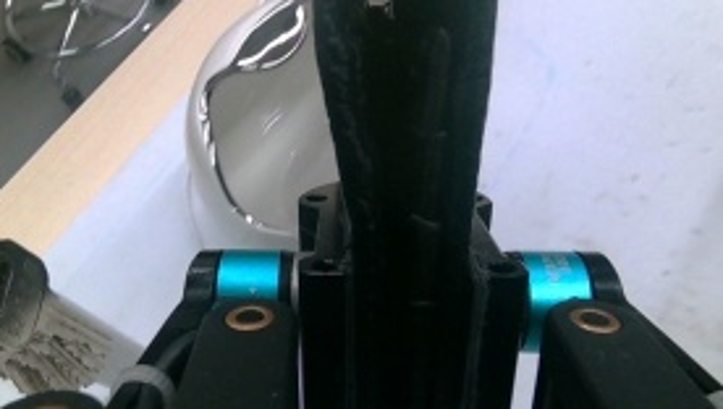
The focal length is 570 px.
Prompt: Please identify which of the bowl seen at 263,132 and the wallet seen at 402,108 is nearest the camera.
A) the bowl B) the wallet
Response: B

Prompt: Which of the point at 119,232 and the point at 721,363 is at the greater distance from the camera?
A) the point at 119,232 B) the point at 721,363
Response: A

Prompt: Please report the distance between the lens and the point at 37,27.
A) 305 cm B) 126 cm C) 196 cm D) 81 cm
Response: B

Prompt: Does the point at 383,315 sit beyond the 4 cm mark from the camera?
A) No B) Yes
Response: B

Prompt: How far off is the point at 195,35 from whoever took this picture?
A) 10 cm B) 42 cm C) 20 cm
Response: B

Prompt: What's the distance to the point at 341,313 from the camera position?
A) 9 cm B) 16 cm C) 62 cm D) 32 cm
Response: A

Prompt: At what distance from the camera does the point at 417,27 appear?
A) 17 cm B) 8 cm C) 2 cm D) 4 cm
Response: B

